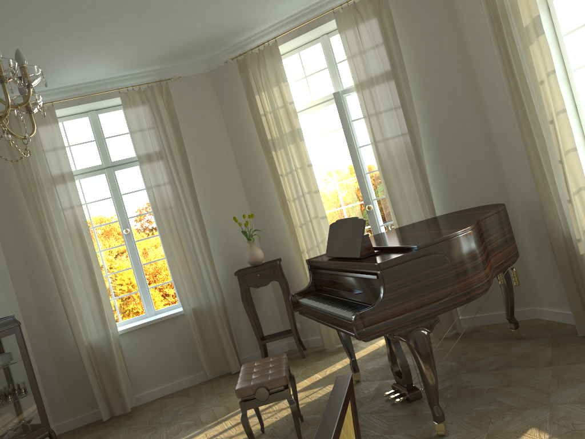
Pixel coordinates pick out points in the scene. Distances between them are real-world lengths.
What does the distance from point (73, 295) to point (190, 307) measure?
4.07 feet

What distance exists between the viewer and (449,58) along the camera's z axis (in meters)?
4.80

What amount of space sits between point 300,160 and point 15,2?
9.67 feet

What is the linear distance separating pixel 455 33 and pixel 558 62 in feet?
3.34

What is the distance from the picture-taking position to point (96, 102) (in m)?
5.75

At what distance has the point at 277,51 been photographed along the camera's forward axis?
5438mm

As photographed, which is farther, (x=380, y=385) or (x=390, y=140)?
(x=390, y=140)

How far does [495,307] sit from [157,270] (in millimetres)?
3788

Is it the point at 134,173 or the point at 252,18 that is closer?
the point at 252,18

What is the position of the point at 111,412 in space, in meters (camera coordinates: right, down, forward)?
(-1.95, 2.08, 5.46)

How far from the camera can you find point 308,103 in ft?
19.3

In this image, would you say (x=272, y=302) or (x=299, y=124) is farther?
(x=272, y=302)

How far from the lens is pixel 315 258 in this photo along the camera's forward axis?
172 inches

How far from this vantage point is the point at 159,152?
18.7 ft

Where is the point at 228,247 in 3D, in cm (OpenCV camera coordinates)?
(-76, 33, 602)

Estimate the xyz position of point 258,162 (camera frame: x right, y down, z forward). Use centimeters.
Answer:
(-40, -67, 596)

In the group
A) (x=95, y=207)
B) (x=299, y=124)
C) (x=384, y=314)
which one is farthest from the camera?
(x=95, y=207)

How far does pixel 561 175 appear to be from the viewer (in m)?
3.75

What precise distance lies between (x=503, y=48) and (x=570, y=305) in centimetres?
210

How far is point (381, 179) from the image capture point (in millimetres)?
5108

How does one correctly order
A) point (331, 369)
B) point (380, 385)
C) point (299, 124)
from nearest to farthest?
point (380, 385), point (331, 369), point (299, 124)

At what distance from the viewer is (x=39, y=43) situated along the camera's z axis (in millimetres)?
4385

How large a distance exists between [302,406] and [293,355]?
1563mm
